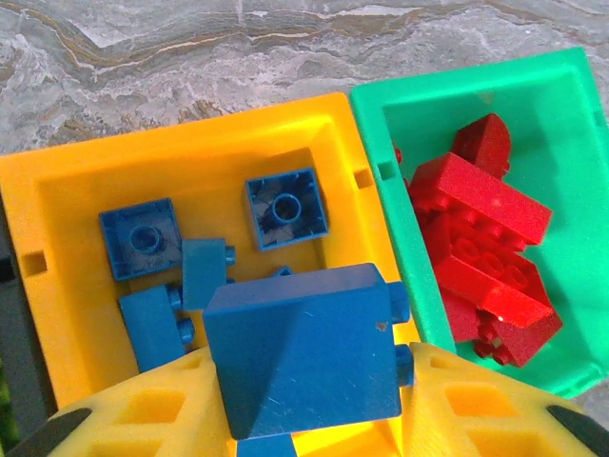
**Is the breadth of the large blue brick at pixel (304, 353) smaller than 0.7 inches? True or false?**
false

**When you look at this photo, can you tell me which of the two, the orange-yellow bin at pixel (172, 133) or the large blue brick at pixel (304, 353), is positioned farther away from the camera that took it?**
the orange-yellow bin

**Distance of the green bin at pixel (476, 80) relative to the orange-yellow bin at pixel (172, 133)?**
5 inches

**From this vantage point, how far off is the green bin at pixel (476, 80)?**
6 inches

